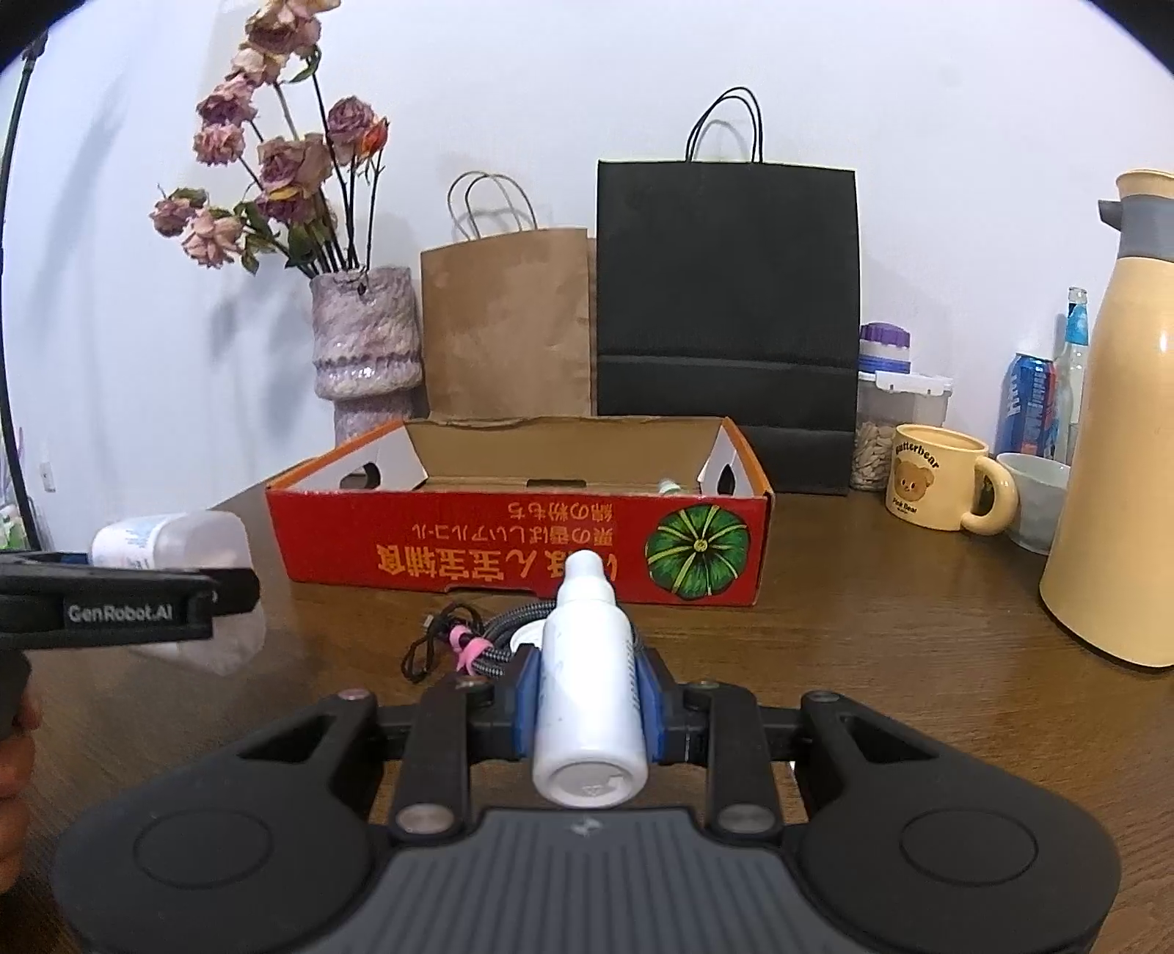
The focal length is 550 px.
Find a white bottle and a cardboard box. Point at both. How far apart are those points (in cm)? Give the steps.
White bottle: at (588, 740), depth ~ 10.2 cm
Cardboard box: at (417, 505), depth ~ 31.5 cm
Difference in the image plane ~ 11.7 cm
Depth difference = 31.5 - 10.2 = 21.3 cm
Straight-line distance = sqrt(difference in the image plane**2 + depth difference**2) = sqrt(11.7**2 + 21.3**2) = 24.3 cm
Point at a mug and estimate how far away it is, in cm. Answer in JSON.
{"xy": [939, 468], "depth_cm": 40.0}
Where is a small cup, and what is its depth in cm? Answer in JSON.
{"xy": [1029, 525], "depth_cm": 35.8}
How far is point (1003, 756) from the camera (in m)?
0.18
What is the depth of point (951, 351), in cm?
53.1
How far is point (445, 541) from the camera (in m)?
0.32
